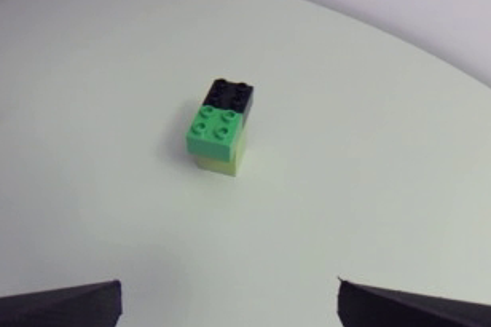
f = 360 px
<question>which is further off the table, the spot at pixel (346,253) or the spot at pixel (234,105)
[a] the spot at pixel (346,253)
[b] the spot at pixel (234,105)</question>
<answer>b</answer>
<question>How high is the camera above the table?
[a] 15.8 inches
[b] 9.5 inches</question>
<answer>b</answer>
